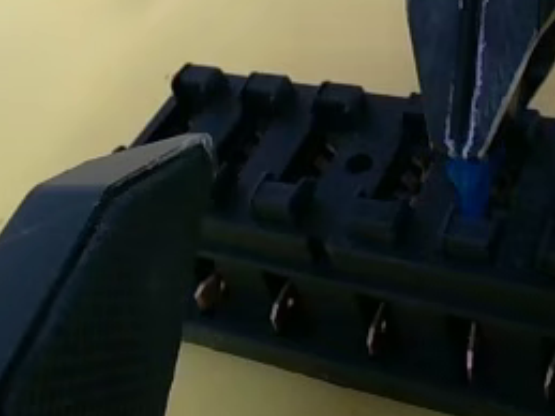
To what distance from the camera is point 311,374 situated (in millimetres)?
148

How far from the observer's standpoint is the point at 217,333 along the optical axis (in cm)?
15.2

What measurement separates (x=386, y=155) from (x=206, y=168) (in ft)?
0.135

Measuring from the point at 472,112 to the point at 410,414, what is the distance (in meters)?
0.056

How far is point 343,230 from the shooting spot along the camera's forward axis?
0.129 metres

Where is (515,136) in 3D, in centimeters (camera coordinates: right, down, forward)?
(3.8, -1.1, 13.2)

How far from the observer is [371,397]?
0.143 meters

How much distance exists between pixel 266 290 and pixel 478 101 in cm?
5.2

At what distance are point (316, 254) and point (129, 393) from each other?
0.183 ft

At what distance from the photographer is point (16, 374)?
65mm

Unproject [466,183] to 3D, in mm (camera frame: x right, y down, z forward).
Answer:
(27, -3, 122)

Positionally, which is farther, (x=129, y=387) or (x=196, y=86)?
(x=196, y=86)

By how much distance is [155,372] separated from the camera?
3.50 inches

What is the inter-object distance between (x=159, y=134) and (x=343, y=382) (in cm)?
5.3

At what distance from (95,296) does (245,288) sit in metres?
0.073

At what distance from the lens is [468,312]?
0.398 feet

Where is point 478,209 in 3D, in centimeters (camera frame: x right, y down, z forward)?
(3.0, 0.0, 12.3)

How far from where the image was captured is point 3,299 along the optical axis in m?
0.069

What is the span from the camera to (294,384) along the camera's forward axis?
150mm

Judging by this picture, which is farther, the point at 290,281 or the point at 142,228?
the point at 290,281
